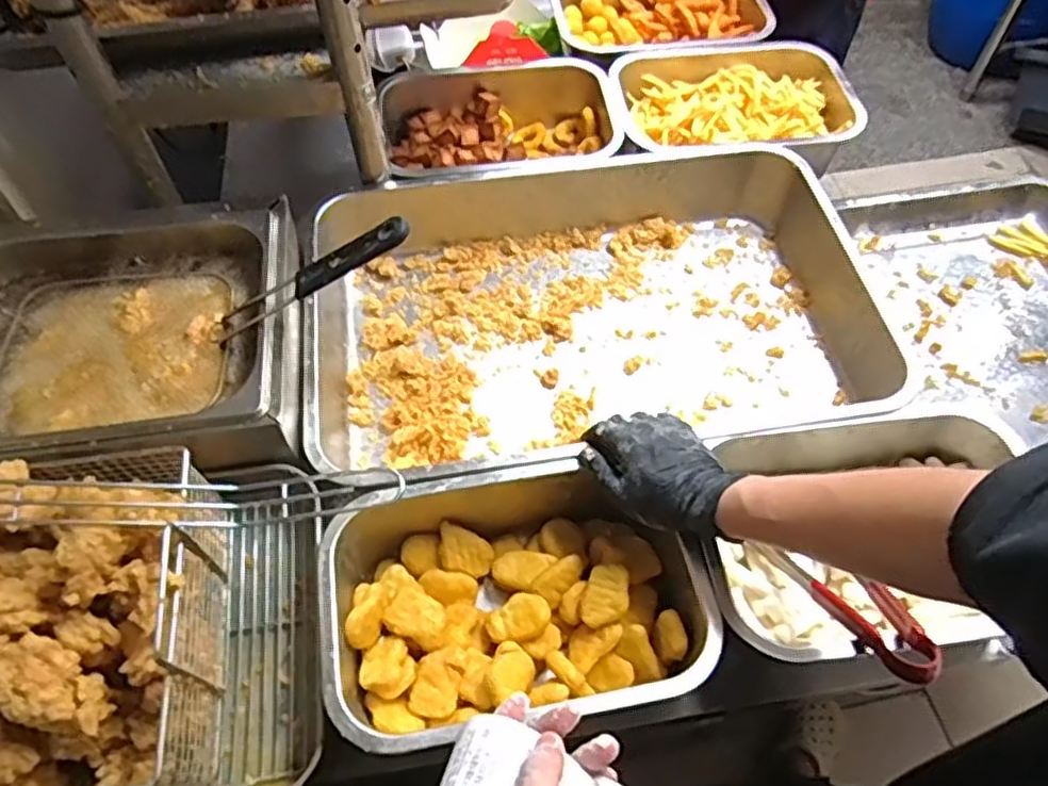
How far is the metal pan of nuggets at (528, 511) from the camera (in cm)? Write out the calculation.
Opposite edges: (319, 643), (703, 564)
Physical span ~ 33.9 cm
Apparent span = sqrt((703 - 319)**2 + (643 - 564)**2) = 392 px
Focal length ~ 750 px
Depth = focal length * physical span / apparent span = 750 * 33.9 / 392 = 64.9 cm
